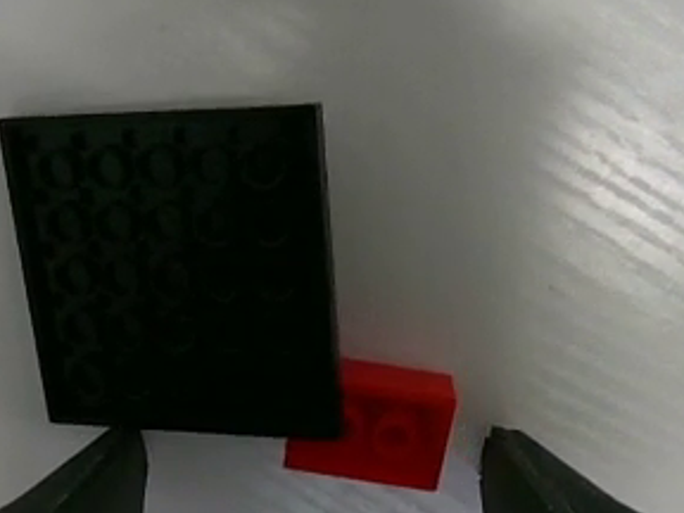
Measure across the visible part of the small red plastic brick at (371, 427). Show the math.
Real size ≈ 1.8 cm
Opposite edges: (363, 479), (382, 365)
Size in pixels = √((382 − 363)² + (479 − 365)²) = 116 px
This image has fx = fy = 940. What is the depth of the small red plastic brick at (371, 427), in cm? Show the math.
Depth = focal length × real size ÷ size in pixels = 940 × 1.8 ÷ 116 = 14.6 cm
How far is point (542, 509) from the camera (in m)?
0.111
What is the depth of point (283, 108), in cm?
12.0
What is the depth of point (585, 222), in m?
0.137
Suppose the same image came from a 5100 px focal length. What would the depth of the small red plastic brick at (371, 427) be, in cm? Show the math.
Depth = focal length × real size ÷ size in pixels = 5100 × 1.8 ÷ 116 = 79.1 cm
